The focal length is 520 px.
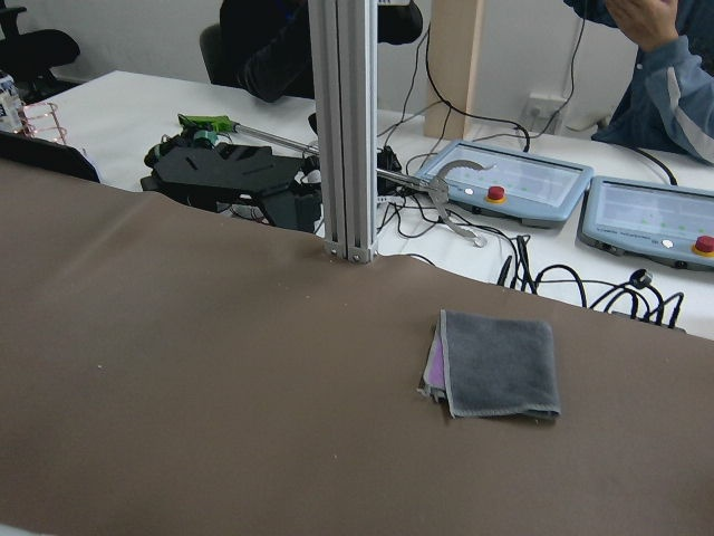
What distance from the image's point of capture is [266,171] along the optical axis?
2.762ft

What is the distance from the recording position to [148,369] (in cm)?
55.0

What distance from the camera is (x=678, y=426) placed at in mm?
480

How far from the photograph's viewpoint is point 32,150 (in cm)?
90.7

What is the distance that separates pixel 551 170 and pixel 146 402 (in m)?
0.82

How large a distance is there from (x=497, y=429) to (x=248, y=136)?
93.7 centimetres

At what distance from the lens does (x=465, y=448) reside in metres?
0.47

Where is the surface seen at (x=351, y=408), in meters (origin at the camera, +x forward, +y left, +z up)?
(0.505, 0.006, -0.139)

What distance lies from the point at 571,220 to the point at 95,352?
30.36 inches

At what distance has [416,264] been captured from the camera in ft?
2.18

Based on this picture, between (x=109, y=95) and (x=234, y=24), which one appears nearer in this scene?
(x=234, y=24)

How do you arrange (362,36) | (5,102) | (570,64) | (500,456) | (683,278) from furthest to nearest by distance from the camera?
(570,64), (5,102), (683,278), (362,36), (500,456)

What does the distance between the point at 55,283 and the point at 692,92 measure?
116.8 cm

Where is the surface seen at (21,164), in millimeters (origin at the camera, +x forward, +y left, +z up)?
(930, 608, 184)

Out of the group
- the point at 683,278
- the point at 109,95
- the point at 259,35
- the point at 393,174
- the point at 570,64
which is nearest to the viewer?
the point at 683,278

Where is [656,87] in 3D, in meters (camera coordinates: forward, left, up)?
(1.053, -0.611, 0.366)

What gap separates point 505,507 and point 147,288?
0.48 metres

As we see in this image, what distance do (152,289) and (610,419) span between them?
1.760ft

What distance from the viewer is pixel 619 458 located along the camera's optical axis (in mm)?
457

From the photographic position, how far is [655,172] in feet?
3.34

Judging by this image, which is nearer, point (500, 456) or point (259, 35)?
point (500, 456)

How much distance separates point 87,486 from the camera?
450 millimetres

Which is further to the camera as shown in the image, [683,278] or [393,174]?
[393,174]
